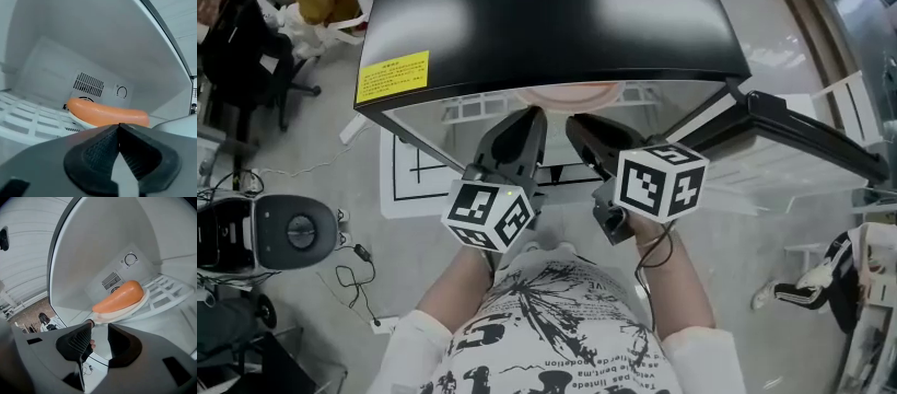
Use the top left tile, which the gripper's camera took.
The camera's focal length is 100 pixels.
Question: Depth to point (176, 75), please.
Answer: Roughly 16.7 cm

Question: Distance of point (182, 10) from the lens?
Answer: Roughly 80.1 cm

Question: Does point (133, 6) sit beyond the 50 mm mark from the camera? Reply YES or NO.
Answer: YES

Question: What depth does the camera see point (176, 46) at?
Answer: Roughly 11.4 cm

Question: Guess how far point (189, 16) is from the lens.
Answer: Roughly 83.5 cm

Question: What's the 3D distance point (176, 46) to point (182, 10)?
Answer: Roughly 199.0 cm

